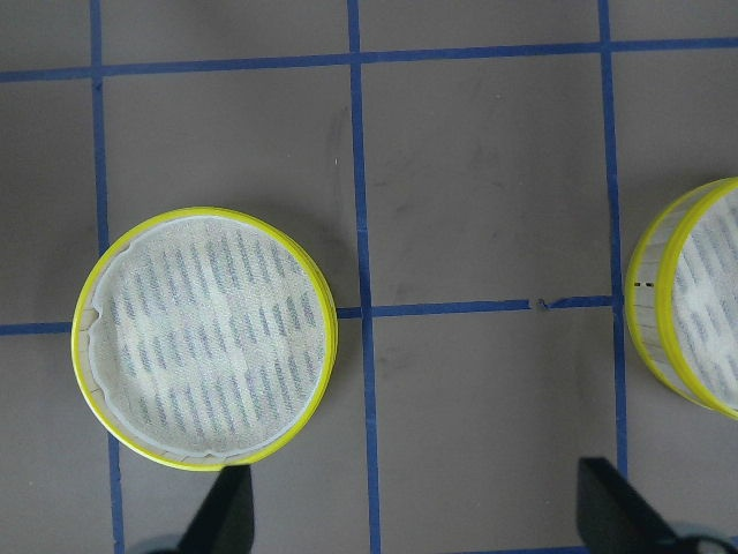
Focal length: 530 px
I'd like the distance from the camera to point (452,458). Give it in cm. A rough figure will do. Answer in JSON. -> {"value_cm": 51}
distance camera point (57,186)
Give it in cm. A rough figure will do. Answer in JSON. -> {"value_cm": 50}
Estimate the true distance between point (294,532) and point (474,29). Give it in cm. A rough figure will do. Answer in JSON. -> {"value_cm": 50}
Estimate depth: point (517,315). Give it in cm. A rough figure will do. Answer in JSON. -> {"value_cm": 50}
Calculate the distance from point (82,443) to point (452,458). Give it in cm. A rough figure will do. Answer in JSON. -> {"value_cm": 35}
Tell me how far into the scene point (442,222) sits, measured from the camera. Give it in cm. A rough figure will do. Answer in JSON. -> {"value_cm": 50}
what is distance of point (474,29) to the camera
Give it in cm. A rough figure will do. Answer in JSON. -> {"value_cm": 50}
